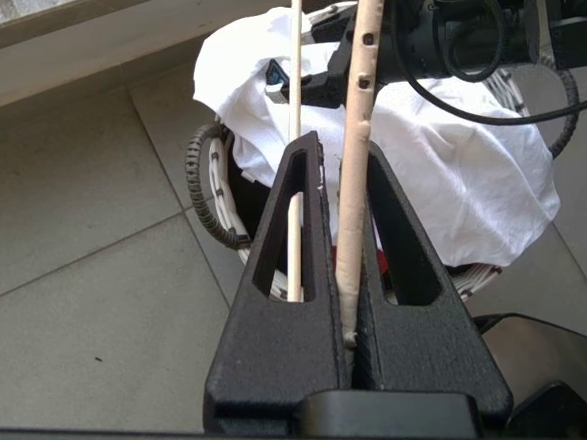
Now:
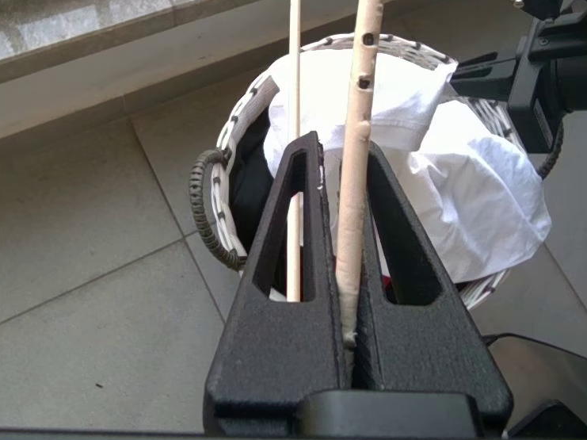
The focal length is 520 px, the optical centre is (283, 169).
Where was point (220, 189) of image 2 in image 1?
[218, 165]
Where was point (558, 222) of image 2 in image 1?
[566, 200]
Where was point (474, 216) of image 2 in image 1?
[481, 194]
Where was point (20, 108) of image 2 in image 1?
[13, 77]
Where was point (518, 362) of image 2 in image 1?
[521, 341]
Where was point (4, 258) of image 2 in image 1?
[0, 231]
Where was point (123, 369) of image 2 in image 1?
[123, 343]
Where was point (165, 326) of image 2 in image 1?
[165, 300]
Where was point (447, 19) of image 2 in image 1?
out of view
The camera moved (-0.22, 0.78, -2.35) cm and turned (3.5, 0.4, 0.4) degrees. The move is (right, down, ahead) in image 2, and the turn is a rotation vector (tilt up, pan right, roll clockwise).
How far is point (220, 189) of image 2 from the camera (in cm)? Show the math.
Same point in image 1: (218, 165)
Lens distortion: small
Corrected for the turn = (218, 165) rotated by (-3.5, -0.4, -0.4) degrees = (214, 197)
Disparity in y = 197 - 189 = 8 px, too small to triangulate
Depth ≈ 56.7 cm
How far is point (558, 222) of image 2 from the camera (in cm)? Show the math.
Same point in image 1: (566, 200)
Lens distortion: small
Corrected for the turn = (566, 200) rotated by (-3.5, -0.4, -0.4) degrees = (563, 230)
Disparity in y = 230 - 222 = 8 px, too small to triangulate
Depth ≈ 103.1 cm
